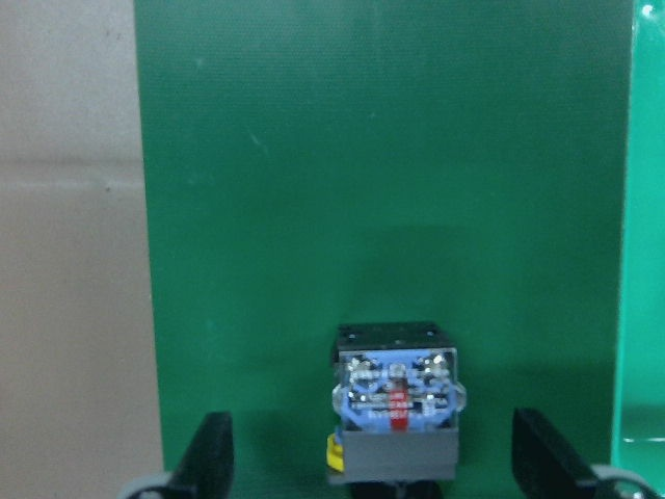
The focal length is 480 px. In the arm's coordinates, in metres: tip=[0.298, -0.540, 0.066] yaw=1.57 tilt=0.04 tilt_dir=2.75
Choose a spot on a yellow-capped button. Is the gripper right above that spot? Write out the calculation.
Yellow-capped button: at (335, 453)
Going straight down, the gripper lands at: (370, 423)
Error right in the picture ≈ -0.012 m
Error up in the picture ≈ -0.004 m
Picture right, in the arm's axes = (cos(yaw), sin(yaw)) = (cos(1.57), sin(1.57)) = (0.001, 1.000)
Picture up, in the arm's axes = (-sin(yaw), cos(yaw)) = (-1.000, 0.001)
Move = error right × picture right + error up × picture up = -0.012 × (0.001, 1.000) + (-0.004) × (-1.000, 0.001) = (0.004, -0.012) m
Goal = tip + move = (0.298, -0.540) + (0.004, -0.012) = (0.302, -0.552) m
Distance to move = √(0.004² + (-0.012)²) = 0.013 m
Lined up (within 0.02 m)? 0.013 < 0.02, so yes
